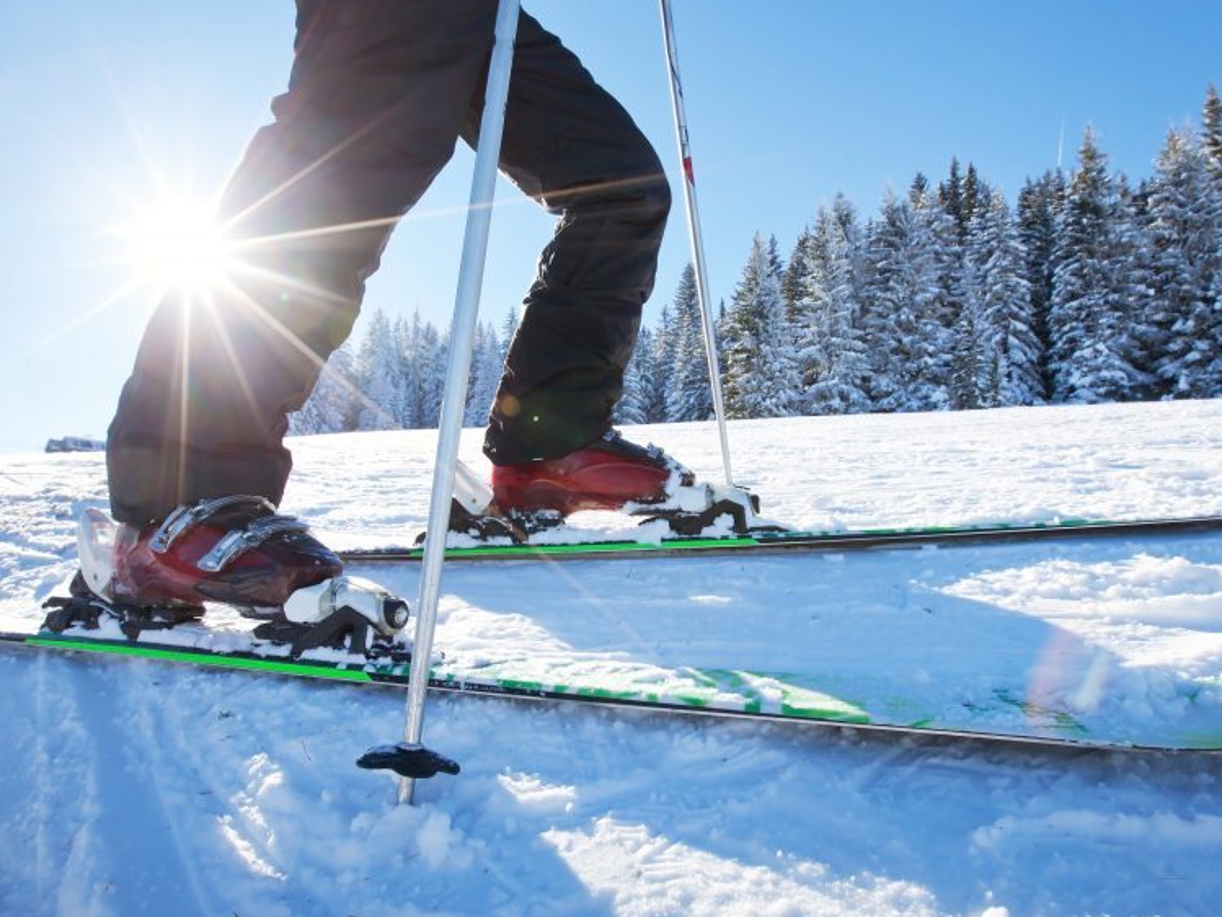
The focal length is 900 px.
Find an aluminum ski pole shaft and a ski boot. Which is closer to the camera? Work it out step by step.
Aluminum ski pole shaft: pixel (690, 203), depth ≈ 141.0 cm
Ski boot: pixel (227, 576), depth ≈ 82.9 cm
Compare the depths: 82.9 < 141.0
Answer: ski boot
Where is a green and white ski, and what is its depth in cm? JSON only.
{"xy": [903, 537], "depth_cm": 109.9}
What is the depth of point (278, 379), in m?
0.903
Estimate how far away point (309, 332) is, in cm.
90.4
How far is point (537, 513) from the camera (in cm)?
127.0
